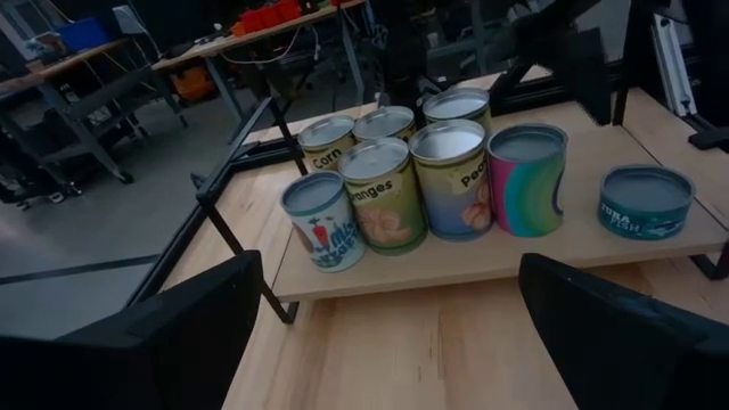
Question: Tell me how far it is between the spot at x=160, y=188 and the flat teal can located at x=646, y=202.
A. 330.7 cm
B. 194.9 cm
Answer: A

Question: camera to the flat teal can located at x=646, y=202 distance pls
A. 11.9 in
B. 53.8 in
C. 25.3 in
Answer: A

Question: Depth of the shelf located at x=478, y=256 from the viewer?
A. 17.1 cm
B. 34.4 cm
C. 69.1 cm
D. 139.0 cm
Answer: B

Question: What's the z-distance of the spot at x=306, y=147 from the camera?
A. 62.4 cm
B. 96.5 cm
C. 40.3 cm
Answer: C

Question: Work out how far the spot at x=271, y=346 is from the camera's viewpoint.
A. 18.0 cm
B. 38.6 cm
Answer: B

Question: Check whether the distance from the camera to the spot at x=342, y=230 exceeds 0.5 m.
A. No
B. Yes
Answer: A

